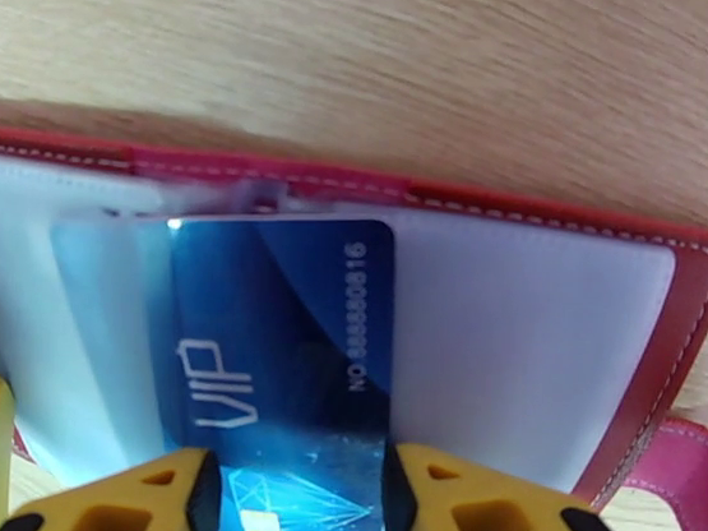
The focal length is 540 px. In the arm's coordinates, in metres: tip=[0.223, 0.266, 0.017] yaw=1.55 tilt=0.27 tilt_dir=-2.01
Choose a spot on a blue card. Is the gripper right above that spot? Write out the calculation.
Blue card: pixel (283, 338)
Spot straight below the gripper: (308, 466)
Error right in the picture ≈ -0.004 m
Error up in the picture ≈ 0.030 m
Picture right, in the arm's axes = (cos(yaw), sin(yaw)) = (cos(1.55), sin(1.55)) = (0.021, 1.000)
Picture up, in the arm's axes = (-sin(yaw), cos(yaw)) = (-1.000, 0.021)
Move = error right × picture right + error up × picture up = -0.004 × (0.021, 1.000) + 0.030 × (-1.000, 0.021) = (-0.030, -0.003) m
Goal = tip + move = (0.223, 0.266) + (-0.030, -0.003) = (0.193, 0.263) m
Distance to move = √((-0.030)² + (-0.003)²) = 0.030 m
Lined up (within 0.02 m)? 0.030 ≥ 0.02, so no
